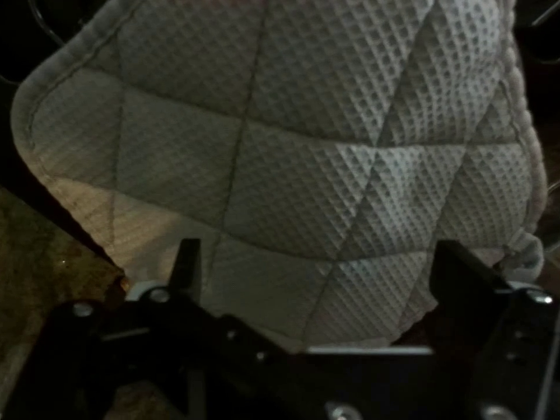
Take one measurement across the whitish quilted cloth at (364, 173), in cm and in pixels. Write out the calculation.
True span ≈ 21.1 cm
Endpoints: (34, 173), (543, 173)
Span in the image = 543 − 34 = 509 px
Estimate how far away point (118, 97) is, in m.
0.160
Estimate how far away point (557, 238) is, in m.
0.296
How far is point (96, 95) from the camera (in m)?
0.161
